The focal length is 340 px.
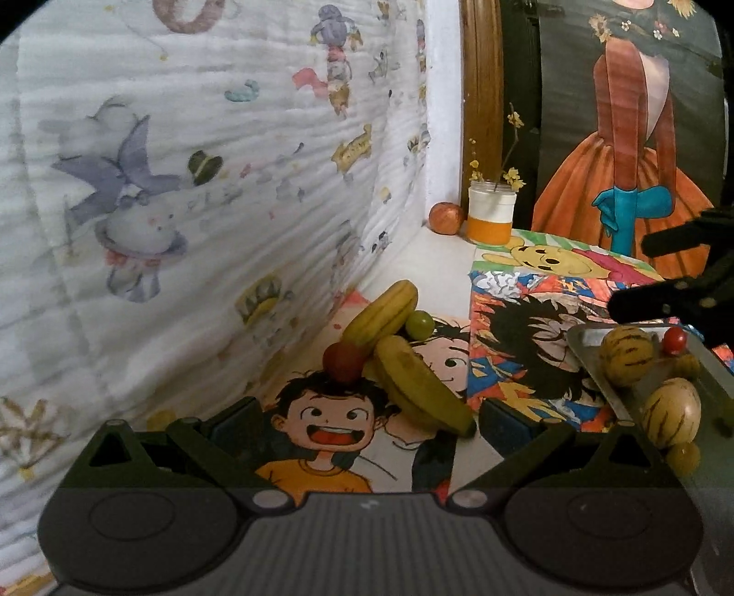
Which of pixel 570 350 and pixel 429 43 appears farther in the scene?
pixel 429 43

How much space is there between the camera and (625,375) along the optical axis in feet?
0.685

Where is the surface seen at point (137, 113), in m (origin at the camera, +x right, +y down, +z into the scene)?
(-0.080, -0.071, 0.081)

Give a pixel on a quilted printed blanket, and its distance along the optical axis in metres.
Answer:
[207, 184], 0.121 metres

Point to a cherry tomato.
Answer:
(675, 339)

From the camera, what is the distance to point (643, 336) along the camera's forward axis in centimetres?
21.0

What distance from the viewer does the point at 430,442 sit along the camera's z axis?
199 mm

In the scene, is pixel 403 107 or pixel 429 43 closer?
pixel 403 107

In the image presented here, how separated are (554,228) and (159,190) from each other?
0.893 meters

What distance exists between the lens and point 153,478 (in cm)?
5.8

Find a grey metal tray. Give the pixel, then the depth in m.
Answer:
(592, 362), 0.248 m

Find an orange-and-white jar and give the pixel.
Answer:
[491, 213]

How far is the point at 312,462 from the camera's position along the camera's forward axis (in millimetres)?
182

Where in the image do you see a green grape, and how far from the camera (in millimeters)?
[420, 323], 294 millimeters

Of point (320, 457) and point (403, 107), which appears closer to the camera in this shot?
point (320, 457)

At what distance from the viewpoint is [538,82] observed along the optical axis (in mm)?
606

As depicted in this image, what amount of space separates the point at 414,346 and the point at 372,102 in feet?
0.698

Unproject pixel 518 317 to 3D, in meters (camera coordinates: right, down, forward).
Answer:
(0.157, -0.001, 0.336)

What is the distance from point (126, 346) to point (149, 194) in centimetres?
5.6

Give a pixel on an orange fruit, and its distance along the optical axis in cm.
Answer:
(446, 218), 57.4 cm

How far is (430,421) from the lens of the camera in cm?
19.4

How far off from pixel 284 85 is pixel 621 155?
2.859ft

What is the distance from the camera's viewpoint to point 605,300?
354 mm
